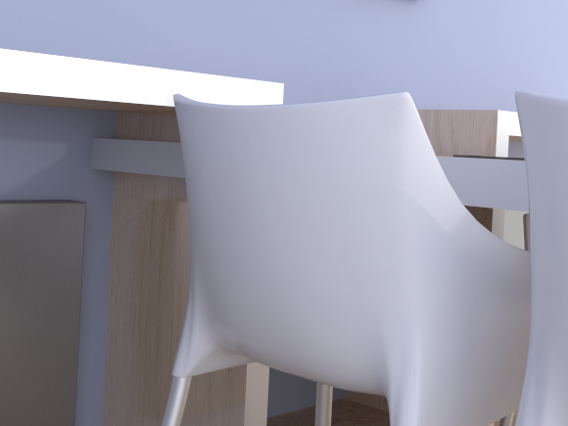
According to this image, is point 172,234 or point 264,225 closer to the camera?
point 264,225

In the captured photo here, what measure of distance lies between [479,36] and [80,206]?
5.46 feet

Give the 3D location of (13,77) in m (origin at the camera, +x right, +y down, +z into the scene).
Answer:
(-0.39, -0.20, 1.25)

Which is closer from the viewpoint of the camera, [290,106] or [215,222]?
[290,106]

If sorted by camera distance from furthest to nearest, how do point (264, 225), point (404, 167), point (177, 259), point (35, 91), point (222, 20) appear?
point (222, 20) → point (177, 259) → point (35, 91) → point (264, 225) → point (404, 167)

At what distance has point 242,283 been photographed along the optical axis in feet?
3.85

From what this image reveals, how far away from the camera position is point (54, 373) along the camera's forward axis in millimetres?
1783

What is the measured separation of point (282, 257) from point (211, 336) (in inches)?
10.6

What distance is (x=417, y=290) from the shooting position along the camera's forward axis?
41.0 inches

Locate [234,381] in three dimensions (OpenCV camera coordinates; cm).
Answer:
(-9, 31, 166)

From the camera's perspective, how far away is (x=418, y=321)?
3.43 ft

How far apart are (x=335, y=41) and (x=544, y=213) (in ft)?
5.27

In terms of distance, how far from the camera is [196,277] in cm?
130

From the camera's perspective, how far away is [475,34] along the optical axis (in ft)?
9.49

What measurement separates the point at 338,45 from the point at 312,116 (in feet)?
4.69

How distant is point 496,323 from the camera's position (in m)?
1.14

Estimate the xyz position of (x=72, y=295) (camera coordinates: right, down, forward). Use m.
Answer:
(-0.43, 0.17, 1.80)

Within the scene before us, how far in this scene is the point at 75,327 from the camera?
1809 mm

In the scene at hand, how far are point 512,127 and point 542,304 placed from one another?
1.40m

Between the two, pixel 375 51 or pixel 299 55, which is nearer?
pixel 299 55

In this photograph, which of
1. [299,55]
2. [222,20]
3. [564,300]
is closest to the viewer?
[564,300]

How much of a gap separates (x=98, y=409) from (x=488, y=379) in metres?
1.09

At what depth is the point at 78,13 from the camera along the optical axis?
1.83 metres
